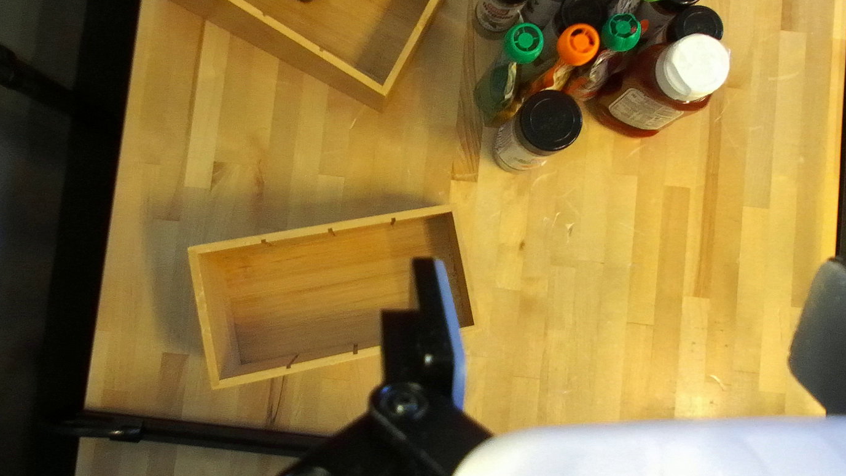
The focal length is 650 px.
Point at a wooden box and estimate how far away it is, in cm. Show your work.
Location: (296, 288)
Edge pixels: (199, 318), (463, 272)
Span in pixels = √((463 − 199)² + (318 − 272)²) = 268 px
Actual span ≈ 26.2 cm
Distance from the camera = focal length × actual span ÷ span in pixels = 650 × 26.2 ÷ 268 = 63.5 cm
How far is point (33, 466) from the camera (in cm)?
85.1
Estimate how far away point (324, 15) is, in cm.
69.0
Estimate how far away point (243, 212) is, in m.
0.685
